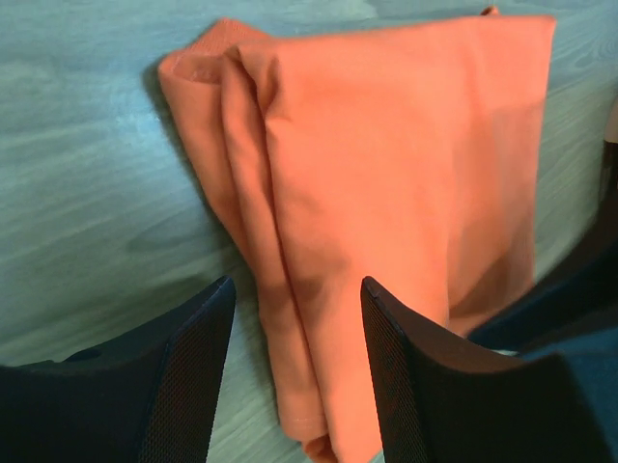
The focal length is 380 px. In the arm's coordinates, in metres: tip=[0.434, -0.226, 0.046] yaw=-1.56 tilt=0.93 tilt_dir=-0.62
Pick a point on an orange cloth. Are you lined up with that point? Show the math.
Orange cloth: pixel (357, 154)
Where the gripper would land, going straight down: (289, 281)
Error right in the image ≈ 0.036 m
Error up in the image ≈ 0.051 m
Image right, in the arm's axes = (cos(yaw), sin(yaw)) = (cos(-1.56), sin(-1.56)) = (0.011, -1.000)
Image up, in the arm's axes = (-sin(yaw), cos(yaw)) = (1.000, 0.011)
Move = error right × image right + error up × image up = 0.036 × (0.011, -1.000) + 0.051 × (1.000, 0.011) = (0.051, -0.035) m
New position = tip + move = (0.434, -0.226) + (0.051, -0.035) = (0.485, -0.261) m
Distance to move = √(0.051² + (-0.035)²) = 0.062 m
Lined up (within 0.02 m)? 0.062 ≥ 0.02, so no
